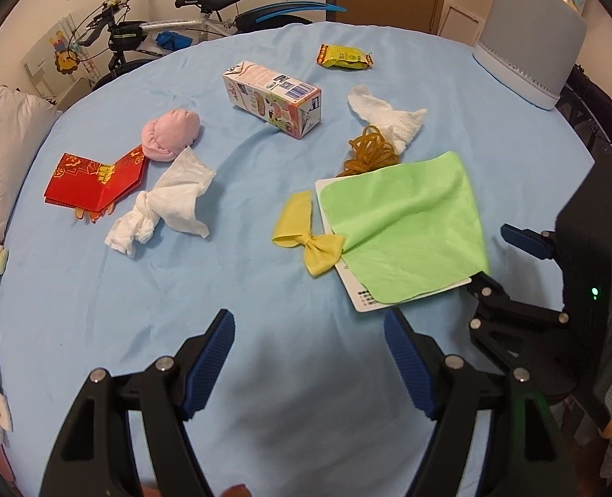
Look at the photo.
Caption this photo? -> A robot gripper hovers over a light blue sheet scattered with cloths, a carton and other small items.
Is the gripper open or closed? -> It's open.
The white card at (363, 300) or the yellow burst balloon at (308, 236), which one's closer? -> the white card
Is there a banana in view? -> No, there isn't.
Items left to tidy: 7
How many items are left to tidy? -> 7 items
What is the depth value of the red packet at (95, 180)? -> 0.242 meters
